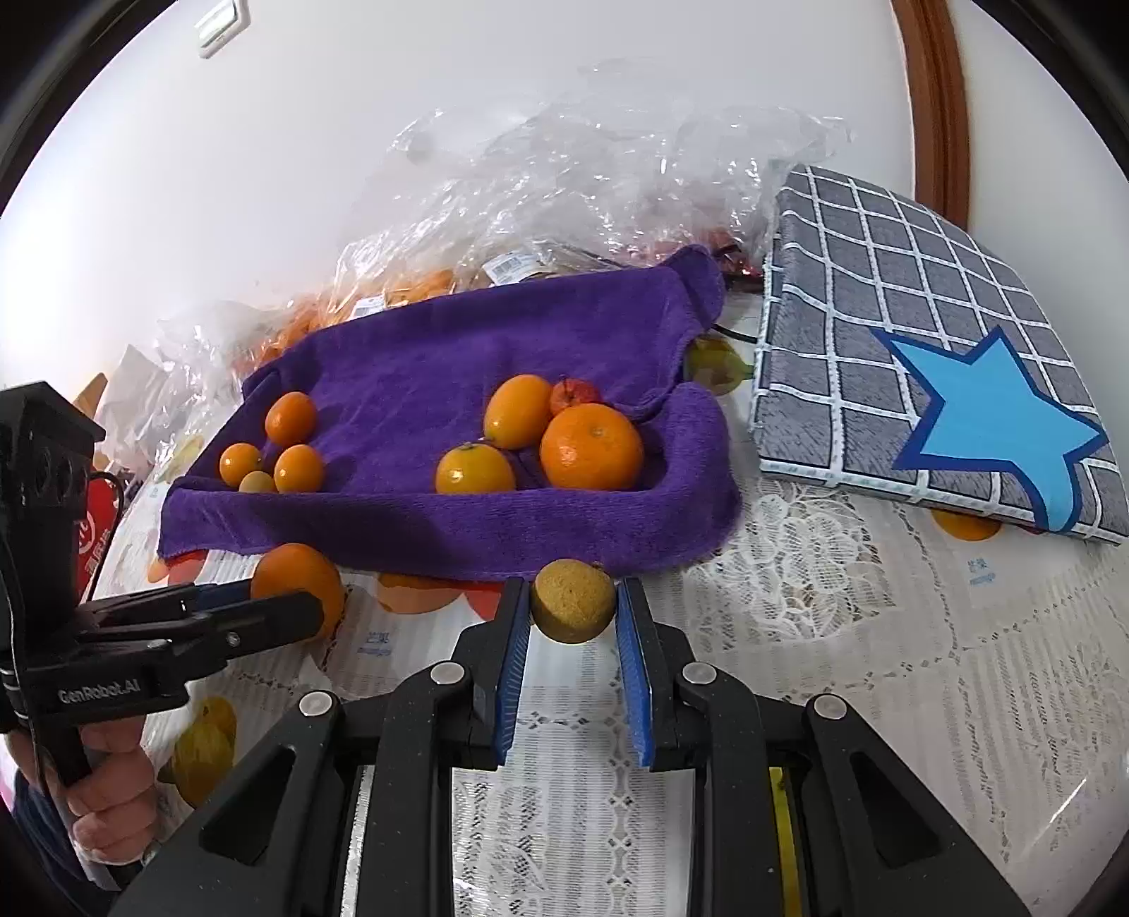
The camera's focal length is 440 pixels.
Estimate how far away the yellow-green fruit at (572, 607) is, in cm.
12.0
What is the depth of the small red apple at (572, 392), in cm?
19.7
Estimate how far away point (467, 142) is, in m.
0.342
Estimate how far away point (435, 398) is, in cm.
26.3
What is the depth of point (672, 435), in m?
0.163
